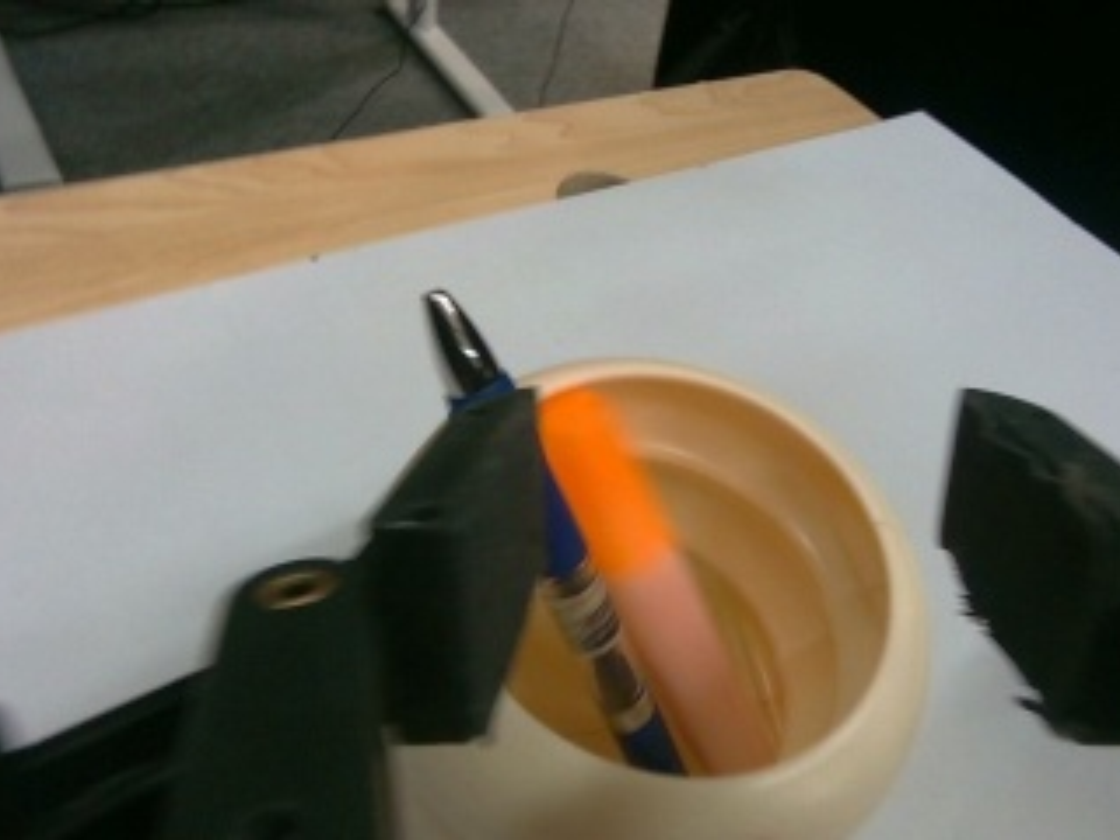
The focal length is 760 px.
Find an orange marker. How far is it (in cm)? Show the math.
Location: (607, 484)
Edges: (615, 601), (687, 566)
Size in the image = sqrt((687 - 615)^2 + (601 - 566)^2) = 80 px
Physical size ≈ 1.6 cm
Distance from the camera = focal length * physical size / size in the image = 760 * 1.6 / 80 = 15.2 cm
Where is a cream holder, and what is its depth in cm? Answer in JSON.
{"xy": [796, 547], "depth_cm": 16.5}
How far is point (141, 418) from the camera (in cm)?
22.9
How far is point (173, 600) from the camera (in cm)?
19.8
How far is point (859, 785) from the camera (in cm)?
11.6
